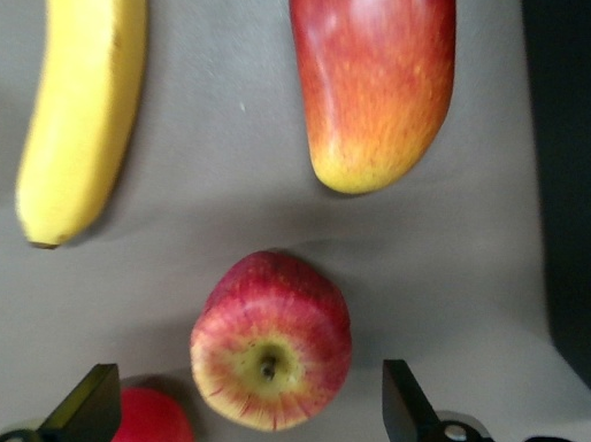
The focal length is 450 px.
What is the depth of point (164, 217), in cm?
22.2
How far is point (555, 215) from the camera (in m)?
0.202
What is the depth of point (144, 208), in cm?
22.2
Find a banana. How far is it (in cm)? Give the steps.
Position in the image: (83, 118)
Endpoints: (39, 83), (139, 88)
Apparent size = √((139 - 39)² + (88 - 83)²) = 100 px
Physical size ≈ 4.0 cm
Depth = focal length · physical size / apparent size = 450 · 4.0 / 100 = 18.0 cm
